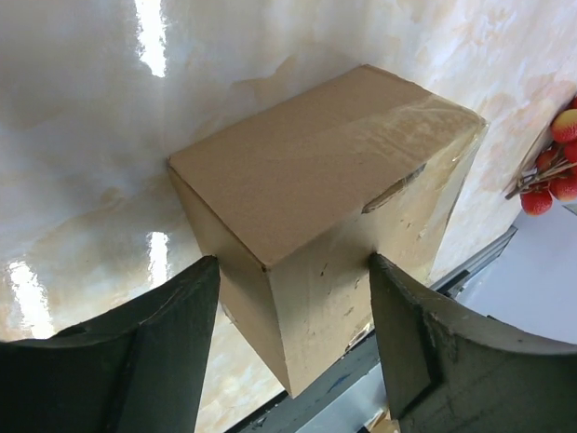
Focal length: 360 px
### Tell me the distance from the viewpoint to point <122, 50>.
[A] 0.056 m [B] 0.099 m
B

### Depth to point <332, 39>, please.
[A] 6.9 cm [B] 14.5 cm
B

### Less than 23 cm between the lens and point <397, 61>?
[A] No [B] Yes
B

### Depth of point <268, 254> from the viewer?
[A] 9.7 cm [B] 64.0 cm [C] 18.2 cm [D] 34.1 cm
A

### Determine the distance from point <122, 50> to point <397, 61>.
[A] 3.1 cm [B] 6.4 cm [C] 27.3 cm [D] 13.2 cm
D

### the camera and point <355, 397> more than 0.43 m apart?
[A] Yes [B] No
A

